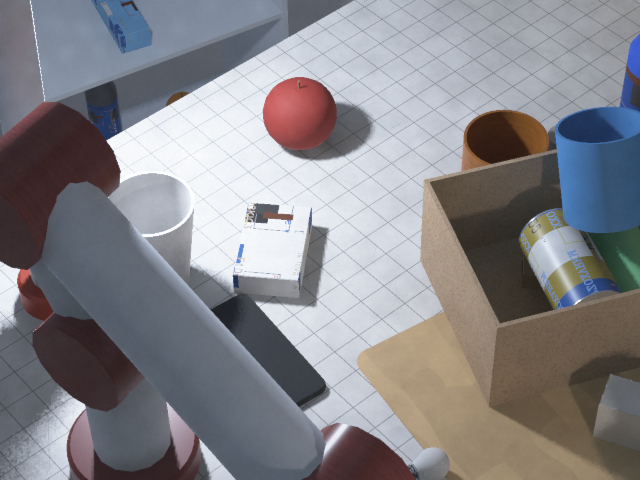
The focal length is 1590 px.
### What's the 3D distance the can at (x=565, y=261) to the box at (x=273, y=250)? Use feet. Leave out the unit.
1.0

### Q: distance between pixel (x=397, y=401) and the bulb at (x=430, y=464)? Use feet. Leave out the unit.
0.3

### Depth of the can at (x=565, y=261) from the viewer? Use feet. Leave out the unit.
5.1

